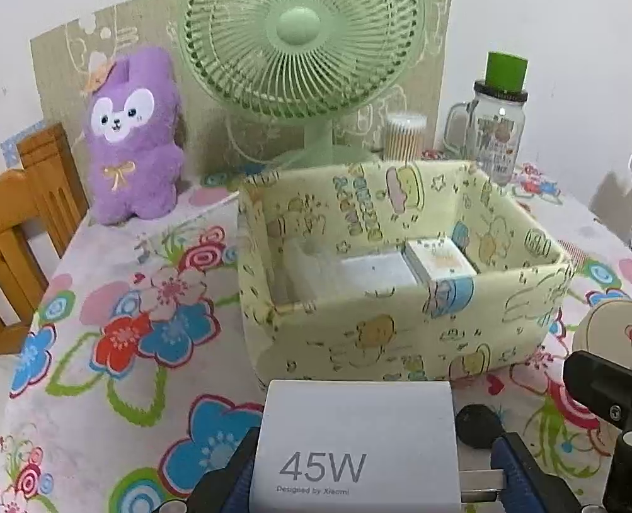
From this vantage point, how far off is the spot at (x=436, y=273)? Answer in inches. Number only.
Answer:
11.8
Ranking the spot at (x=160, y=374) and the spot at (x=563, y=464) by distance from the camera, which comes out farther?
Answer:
spot at (x=160, y=374)
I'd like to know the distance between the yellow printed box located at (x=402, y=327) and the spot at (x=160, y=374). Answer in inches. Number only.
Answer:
7.4
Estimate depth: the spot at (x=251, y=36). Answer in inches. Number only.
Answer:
11.3
